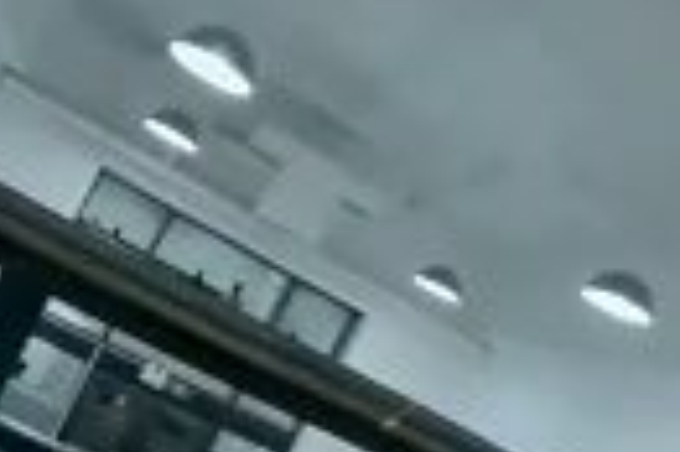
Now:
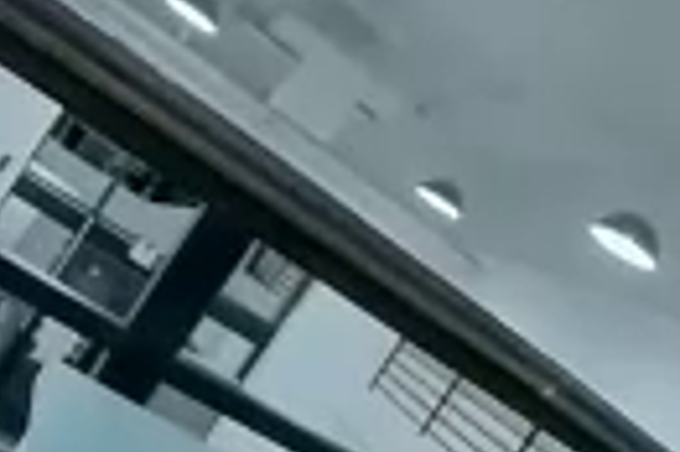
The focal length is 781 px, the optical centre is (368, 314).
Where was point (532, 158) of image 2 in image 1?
[515, 231]
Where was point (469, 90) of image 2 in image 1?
[443, 173]
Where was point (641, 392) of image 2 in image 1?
out of view
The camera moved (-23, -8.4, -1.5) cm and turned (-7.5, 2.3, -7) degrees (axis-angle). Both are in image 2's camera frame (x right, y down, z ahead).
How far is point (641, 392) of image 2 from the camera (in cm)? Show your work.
Same point in image 1: out of view, so can't triangulate
Depth by eye ≈ 590.6 cm
